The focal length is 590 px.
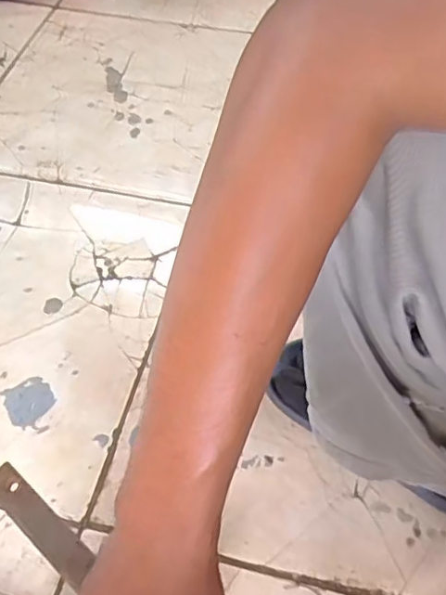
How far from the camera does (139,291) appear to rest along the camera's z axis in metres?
0.74

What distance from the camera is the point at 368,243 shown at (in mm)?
275

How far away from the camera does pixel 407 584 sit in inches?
22.34

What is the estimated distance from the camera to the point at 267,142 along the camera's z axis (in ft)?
0.70

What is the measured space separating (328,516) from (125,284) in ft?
1.14

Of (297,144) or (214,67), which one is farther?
(214,67)

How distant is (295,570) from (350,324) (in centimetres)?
33.7

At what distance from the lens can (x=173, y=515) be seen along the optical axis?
11.28 inches

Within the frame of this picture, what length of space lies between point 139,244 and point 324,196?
1.902 ft

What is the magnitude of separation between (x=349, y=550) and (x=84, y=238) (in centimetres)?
47.5

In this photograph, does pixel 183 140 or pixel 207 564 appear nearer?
pixel 207 564

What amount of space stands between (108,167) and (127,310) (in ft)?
0.80

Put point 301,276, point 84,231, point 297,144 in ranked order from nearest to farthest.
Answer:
point 297,144 → point 301,276 → point 84,231

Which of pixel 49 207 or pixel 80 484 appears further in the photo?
pixel 49 207

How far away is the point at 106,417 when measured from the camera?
66.6 cm

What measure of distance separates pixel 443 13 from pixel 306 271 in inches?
4.31

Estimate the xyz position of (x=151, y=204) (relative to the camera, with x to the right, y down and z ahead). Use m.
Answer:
(-0.098, -0.129, 0.816)

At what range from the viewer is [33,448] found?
653 millimetres

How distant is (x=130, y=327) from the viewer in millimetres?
712

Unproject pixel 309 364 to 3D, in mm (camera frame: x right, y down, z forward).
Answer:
(62, 46, 429)

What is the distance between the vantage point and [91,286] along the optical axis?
744 mm

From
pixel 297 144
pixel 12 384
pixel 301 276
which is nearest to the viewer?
pixel 297 144

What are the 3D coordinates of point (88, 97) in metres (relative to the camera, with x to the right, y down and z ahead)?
(-0.211, -0.312, 0.910)
